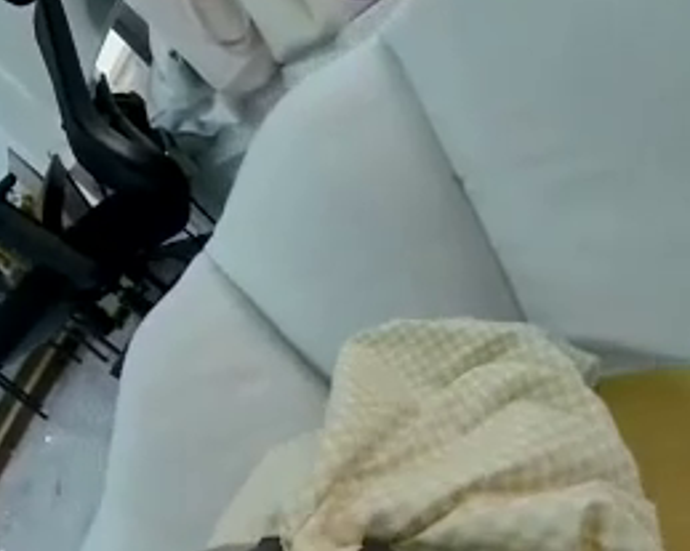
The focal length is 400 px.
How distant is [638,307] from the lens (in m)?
0.214

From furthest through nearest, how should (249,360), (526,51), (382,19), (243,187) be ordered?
(382,19) > (243,187) > (249,360) > (526,51)

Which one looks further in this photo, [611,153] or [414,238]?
[414,238]

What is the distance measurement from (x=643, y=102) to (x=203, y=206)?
110.5 centimetres

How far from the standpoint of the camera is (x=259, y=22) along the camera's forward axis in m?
0.539

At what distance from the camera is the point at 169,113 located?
2.363 feet

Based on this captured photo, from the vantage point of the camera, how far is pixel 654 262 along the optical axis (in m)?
0.205

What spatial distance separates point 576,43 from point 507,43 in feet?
0.155

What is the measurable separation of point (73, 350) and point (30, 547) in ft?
4.219

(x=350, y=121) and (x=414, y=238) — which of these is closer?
(x=414, y=238)

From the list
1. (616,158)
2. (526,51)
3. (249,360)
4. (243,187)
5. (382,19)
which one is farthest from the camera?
(382,19)

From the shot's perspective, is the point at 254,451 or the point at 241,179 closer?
the point at 254,451

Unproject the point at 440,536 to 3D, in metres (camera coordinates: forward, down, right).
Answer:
(0.102, 0.077, 0.030)

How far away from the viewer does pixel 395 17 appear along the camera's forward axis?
0.329 metres

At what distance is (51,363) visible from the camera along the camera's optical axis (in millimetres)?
2064

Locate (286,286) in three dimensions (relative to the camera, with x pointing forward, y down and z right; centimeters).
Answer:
(32.5, 0.8, -4.8)

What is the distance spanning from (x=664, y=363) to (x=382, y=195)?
221mm

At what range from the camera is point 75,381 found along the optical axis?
5.807ft

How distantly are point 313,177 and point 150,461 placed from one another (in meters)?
0.253

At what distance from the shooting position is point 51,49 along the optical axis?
0.616 metres

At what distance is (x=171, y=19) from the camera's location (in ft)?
1.726

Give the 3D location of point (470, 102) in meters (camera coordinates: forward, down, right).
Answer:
(0.277, -0.124, 0.089)

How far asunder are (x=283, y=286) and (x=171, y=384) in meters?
0.120
